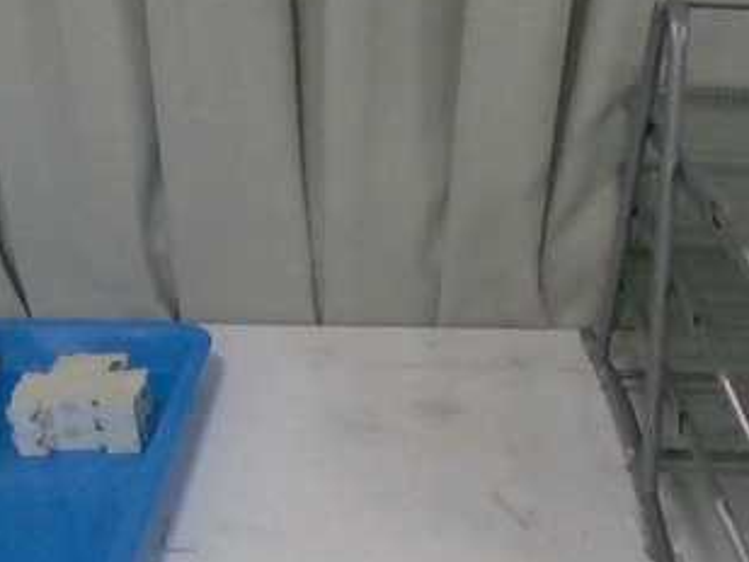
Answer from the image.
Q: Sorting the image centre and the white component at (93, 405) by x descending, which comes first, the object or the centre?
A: the centre
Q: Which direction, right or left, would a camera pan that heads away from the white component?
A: right
